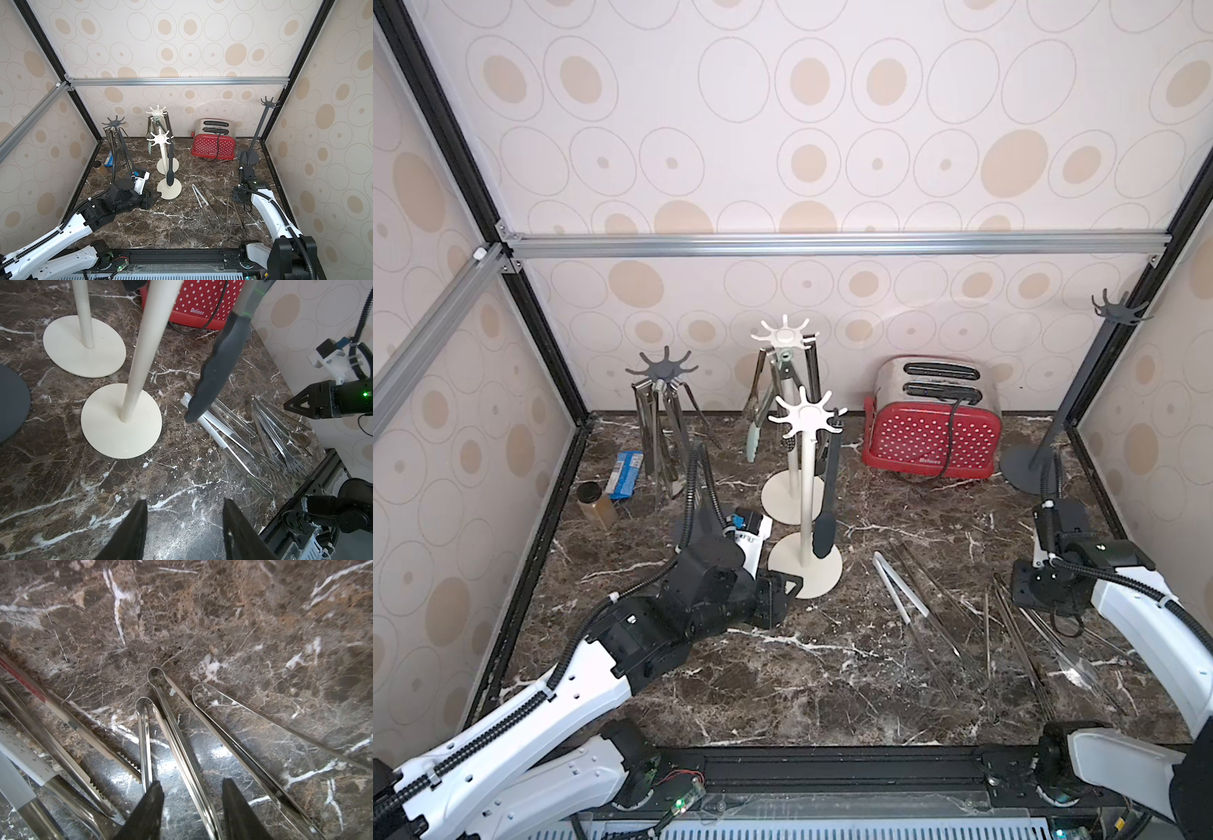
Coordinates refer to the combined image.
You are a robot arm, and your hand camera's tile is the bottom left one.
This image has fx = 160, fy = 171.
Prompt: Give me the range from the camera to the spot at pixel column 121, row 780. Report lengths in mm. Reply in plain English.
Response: Along the camera's viewing axis, the spot at pixel column 121, row 780 is 188 millimeters out.

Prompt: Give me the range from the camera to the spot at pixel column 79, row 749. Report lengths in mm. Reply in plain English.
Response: Along the camera's viewing axis, the spot at pixel column 79, row 749 is 185 millimeters out.

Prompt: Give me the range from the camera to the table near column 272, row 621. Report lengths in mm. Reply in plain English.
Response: Along the camera's viewing axis, the table near column 272, row 621 is 161 millimeters out.

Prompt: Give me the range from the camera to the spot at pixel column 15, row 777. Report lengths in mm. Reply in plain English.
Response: Along the camera's viewing axis, the spot at pixel column 15, row 777 is 179 millimeters out.

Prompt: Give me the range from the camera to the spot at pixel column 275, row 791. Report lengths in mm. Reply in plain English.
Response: Along the camera's viewing axis, the spot at pixel column 275, row 791 is 184 millimeters out.

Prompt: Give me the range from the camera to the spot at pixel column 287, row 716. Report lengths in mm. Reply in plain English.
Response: Along the camera's viewing axis, the spot at pixel column 287, row 716 is 173 millimeters out.

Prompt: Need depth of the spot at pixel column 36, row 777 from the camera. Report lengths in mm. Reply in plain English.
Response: The z-distance from the camera to the spot at pixel column 36, row 777 is 163 millimeters.

